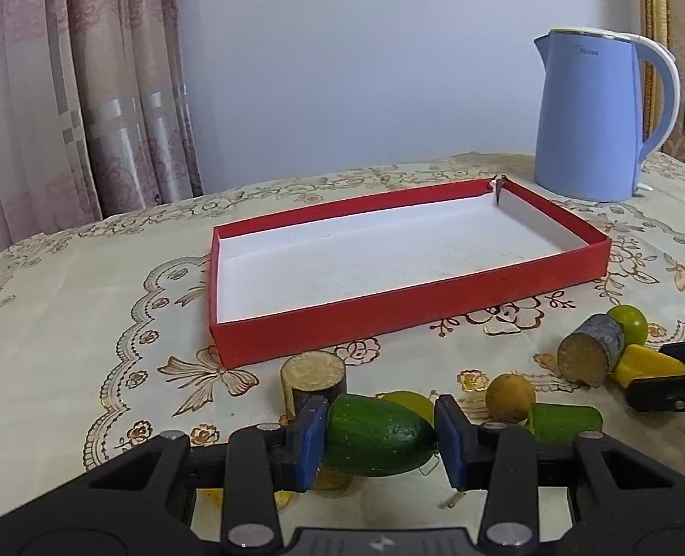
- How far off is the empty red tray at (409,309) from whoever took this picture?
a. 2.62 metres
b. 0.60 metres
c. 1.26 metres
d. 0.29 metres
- d
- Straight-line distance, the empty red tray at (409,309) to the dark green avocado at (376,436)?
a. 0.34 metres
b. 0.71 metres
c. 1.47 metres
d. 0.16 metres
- d
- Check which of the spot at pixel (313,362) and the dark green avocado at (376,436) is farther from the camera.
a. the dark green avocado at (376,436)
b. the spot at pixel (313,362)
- b
